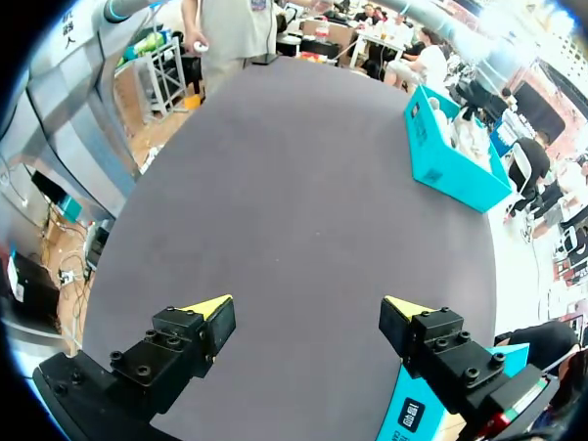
**Does point column 150, row 110 lie beyond 3300 mm of the camera? True or false?**
False

**Is point column 417, row 83 set back farther from the camera than point column 250, row 229? True or false?**
True

**Estimate the distance between the camera and point column 268, row 246. In mm, please. Tell me briefly.**
Depth: 350 mm.

**What's the length of the vector from point column 150, row 110 to point column 357, row 154, in mm? Tell me briefly.**
2152 mm or so.

**From the camera's viewpoint, is point column 357, row 154 closer in than point column 441, row 258? True or false?**
False

